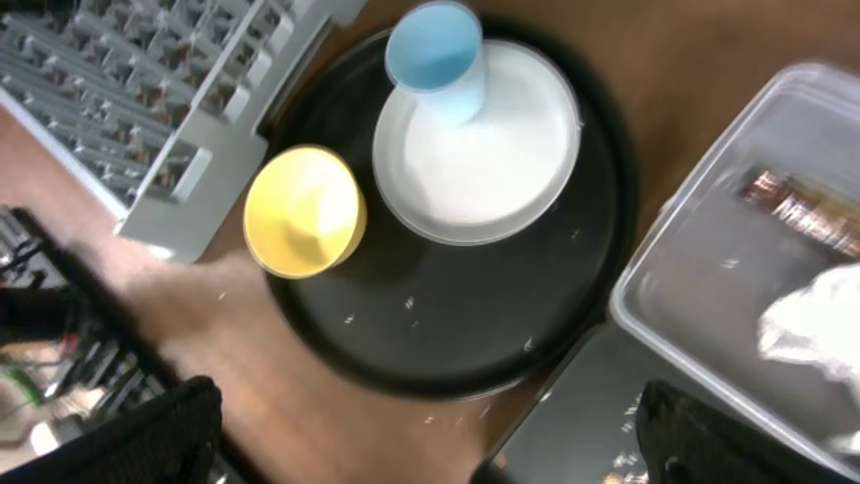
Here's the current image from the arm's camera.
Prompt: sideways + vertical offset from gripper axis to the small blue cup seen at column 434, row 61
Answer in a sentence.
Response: It's 1 cm to the right and 6 cm up in the gripper's frame.

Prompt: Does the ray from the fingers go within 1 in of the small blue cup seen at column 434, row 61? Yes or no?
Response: No

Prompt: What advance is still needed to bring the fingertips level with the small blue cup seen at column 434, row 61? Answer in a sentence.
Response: Projected onto the approach axis, the distance from the fingertips to the small blue cup seen at column 434, row 61 comes to 33 cm.

